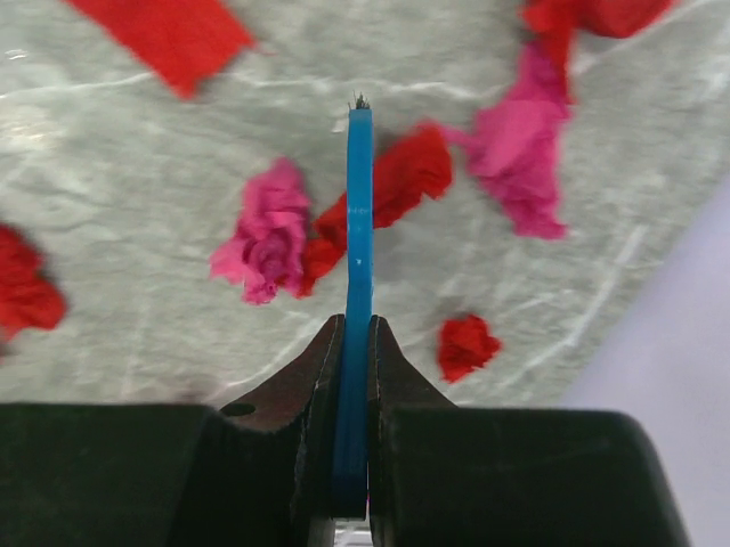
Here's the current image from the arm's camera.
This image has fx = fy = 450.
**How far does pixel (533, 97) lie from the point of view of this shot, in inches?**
Roughly 8.8 inches

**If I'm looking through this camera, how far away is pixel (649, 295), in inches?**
Roughly 13.8 inches

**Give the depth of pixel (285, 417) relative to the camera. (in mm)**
Roughly 68 millimetres

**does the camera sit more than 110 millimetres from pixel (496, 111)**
Yes

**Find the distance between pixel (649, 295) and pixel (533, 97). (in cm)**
Roughly 21.4 centimetres

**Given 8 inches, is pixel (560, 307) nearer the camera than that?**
No

